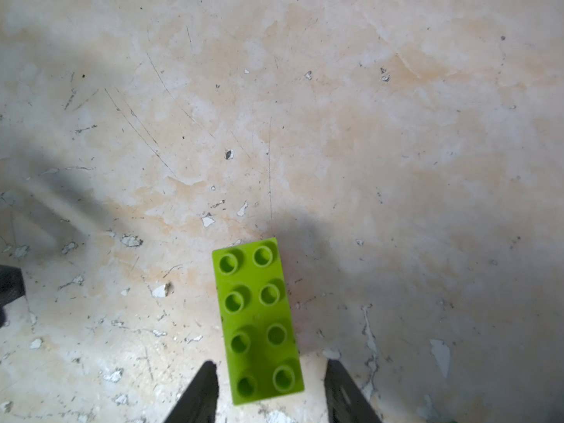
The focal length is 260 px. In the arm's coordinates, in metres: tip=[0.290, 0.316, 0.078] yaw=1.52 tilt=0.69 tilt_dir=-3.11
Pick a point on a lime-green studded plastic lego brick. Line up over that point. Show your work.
Lime-green studded plastic lego brick: at (256, 318)
Where the gripper would land: (266, 365)
Gap right in the picture ≈ -0.005 m
Gap up in the picture ≈ 0.018 m
Picture right, in the arm's axes = (cos(yaw), sin(yaw)) = (cos(1.52), sin(1.52)) = (0.051, 0.999)
Picture up, in the arm's axes = (-sin(yaw), cos(yaw)) = (-0.999, 0.051)
Move = gap right × picture right + gap up × picture up = -0.005 × (0.051, 0.999) + 0.018 × (-0.999, 0.051) = (-0.018, -0.004) m
New position = tip + move = (0.290, 0.316) + (-0.018, -0.004) = (0.272, 0.312) m
Distance to move = √((-0.018)² + (-0.004)²) = 0.018 m
Already lined up (within 0.02 m)? 0.018 < 0.02, so yes
